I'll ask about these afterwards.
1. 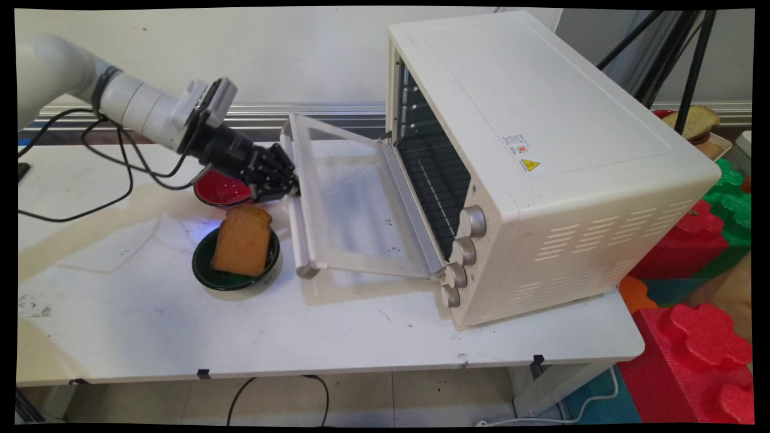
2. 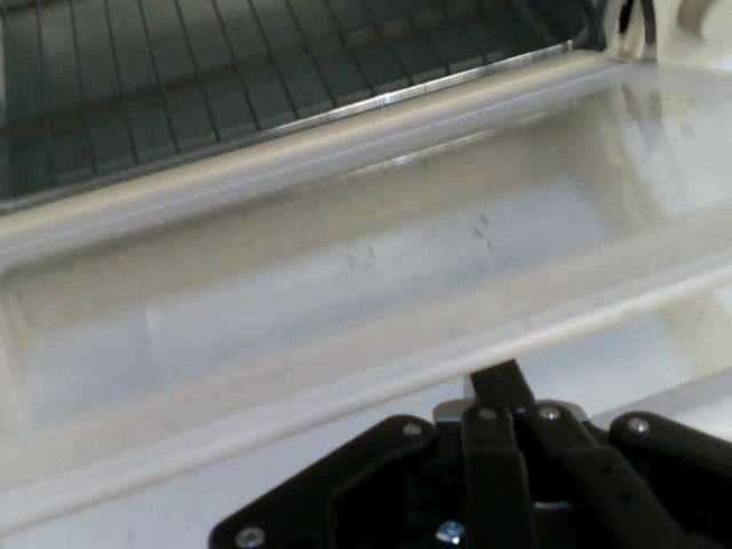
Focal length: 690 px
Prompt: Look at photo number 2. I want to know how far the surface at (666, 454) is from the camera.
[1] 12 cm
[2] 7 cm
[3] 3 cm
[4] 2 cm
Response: 1

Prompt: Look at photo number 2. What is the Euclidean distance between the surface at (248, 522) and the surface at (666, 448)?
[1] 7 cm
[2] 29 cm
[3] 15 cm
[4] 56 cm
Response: 1

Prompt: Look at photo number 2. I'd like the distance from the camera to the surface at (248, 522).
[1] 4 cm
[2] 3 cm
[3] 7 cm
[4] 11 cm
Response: 4

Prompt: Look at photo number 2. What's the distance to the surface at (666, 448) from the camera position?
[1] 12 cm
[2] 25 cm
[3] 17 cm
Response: 1

